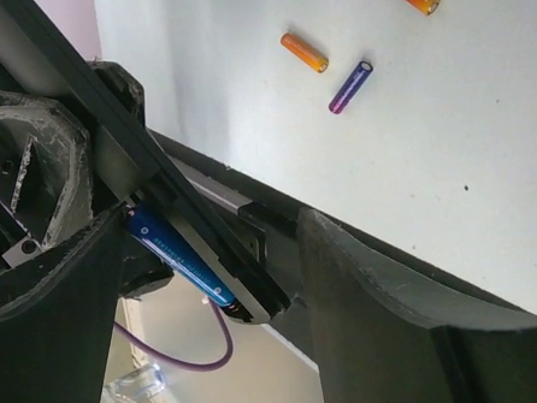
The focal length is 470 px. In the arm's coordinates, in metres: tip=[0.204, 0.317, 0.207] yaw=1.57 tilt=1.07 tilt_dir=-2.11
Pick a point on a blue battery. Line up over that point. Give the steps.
Blue battery: at (149, 227)
Where the gripper would land: (210, 217)
Offset right in the picture ≈ -0.007 m
Offset up in the picture ≈ -0.002 m
Picture right, in the arm's axes = (cos(yaw), sin(yaw)) = (cos(1.57), sin(1.57)) = (0.001, 1.000)
Picture up, in the arm's axes = (-sin(yaw), cos(yaw)) = (-1.000, 0.001)
Move = offset right × picture right + offset up × picture up = -0.007 × (0.001, 1.000) + (-0.002) × (-1.000, 0.001) = (0.002, -0.007) m
Target = tip + move = (0.204, 0.317) + (0.002, -0.007) = (0.206, 0.310) m
Distance to move = √(0.002² + (-0.007)²) = 0.007 m
Lined up to begin with (within 0.02 m)? 0.007 < 0.02, so yes
